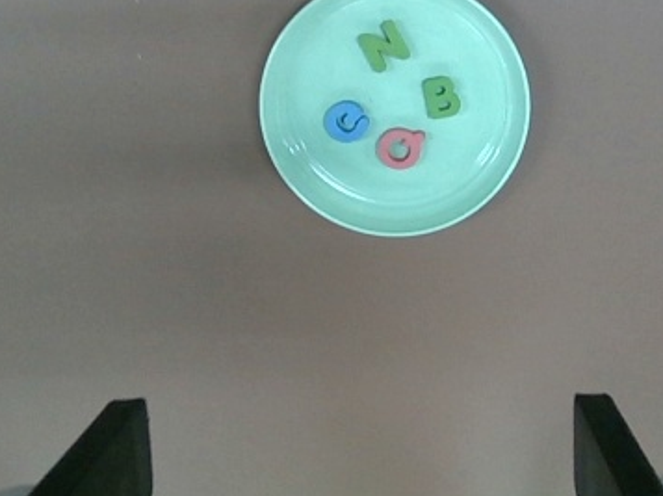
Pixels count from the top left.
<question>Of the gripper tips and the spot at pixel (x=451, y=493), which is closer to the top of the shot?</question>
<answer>The gripper tips are closer to the top edge than the spot at pixel (x=451, y=493).</answer>
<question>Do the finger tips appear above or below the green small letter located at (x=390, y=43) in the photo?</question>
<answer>The finger tips appear below the green small letter located at (x=390, y=43) in the photo.</answer>
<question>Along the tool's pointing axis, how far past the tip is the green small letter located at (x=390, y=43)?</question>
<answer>382 millimeters or so.</answer>
